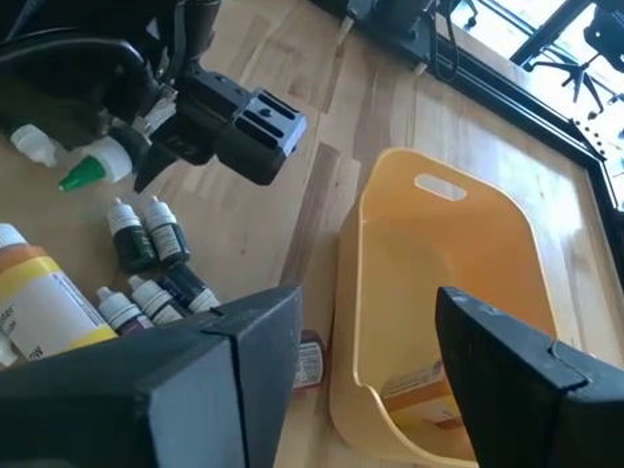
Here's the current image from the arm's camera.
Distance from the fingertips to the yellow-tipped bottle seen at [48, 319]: 171 mm.
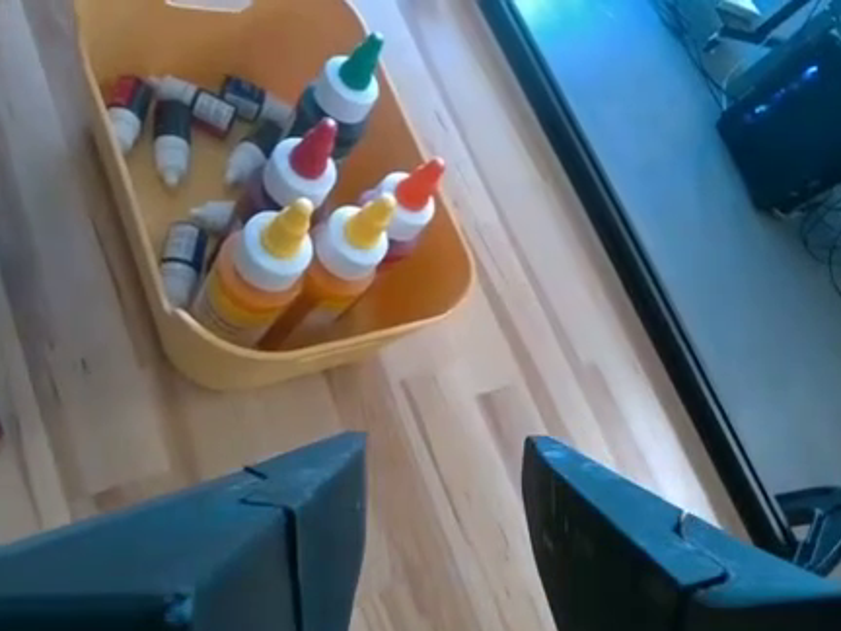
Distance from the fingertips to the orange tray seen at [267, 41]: 318 mm.
